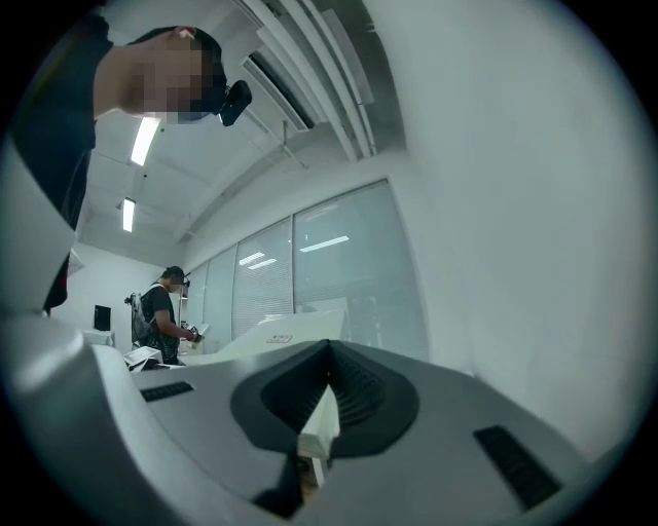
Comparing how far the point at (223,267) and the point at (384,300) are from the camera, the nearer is the point at (384,300).
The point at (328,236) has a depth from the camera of 4.5 ft.
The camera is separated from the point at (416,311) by 3.0 ft.
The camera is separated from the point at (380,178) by 4.2 ft.
